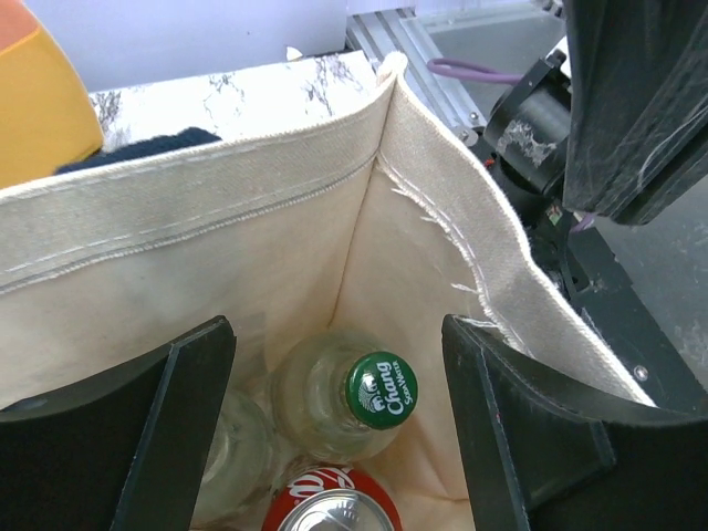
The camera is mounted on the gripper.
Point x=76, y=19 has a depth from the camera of 412 mm.
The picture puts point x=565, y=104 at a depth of 287 mm.
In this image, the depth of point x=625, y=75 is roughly 89 mm.
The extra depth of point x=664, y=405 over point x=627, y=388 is 261 mm.
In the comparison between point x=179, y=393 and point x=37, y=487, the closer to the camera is point x=37, y=487.
